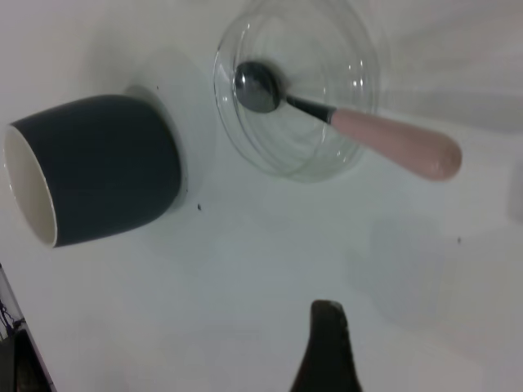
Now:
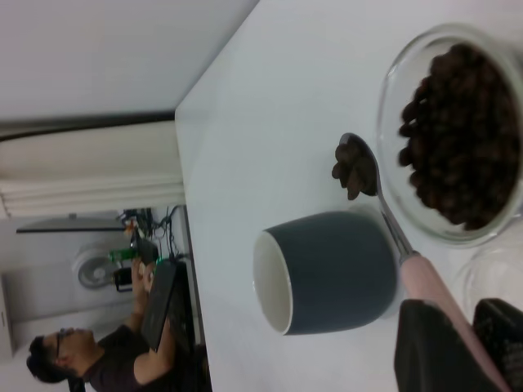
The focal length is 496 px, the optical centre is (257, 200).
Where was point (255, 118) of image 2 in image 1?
[15, 81]
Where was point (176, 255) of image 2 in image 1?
[12, 325]
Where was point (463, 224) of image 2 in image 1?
out of view
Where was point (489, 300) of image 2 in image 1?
on the gripper
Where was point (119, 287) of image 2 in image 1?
out of view
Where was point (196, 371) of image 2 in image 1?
out of view
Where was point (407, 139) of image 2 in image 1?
out of view
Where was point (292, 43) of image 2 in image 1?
out of view
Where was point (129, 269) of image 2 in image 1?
out of view
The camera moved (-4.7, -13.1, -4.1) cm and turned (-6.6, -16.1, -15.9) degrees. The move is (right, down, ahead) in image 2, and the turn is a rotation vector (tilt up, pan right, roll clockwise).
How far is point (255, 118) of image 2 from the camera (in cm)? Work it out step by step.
Same point in image 1: (15, 81)
Lens distortion: small
Corrected for the turn = (15, 81) rotated by (6.6, 16.1, 15.9) degrees = (209, -10)
Parallax in y = -10 - 118 = -128 px
Pixels from centre = -10 - 200 = -210 px
Depth = (focal length × move down - pixels from centre × move ahead) / parallax = (496 × (-13.1) - (-210) × (-4.1)) / (-128) = (-6497.6 - 861) / (-128) = -7358.6 / (-128) = 57.5 cm
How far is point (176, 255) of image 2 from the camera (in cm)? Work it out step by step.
Same point in image 1: (12, 325)
Lens distortion: small
Corrected for the turn = (12, 325) rotated by (6.6, 16.1, 15.9) degrees = (155, 212)
Parallax in y = 212 - 255 = -43 px
Pixels from centre = 212 - 200 = 12 px
Depth = (focal length × move down - pixels from centre × move ahead) / parallax = (496 × (-13.1) - 12 × (-4.1)) / (-43) = (-6497.6 - (-49.2)) / (-43) = -6448.4 / (-43) = 150.0 cm
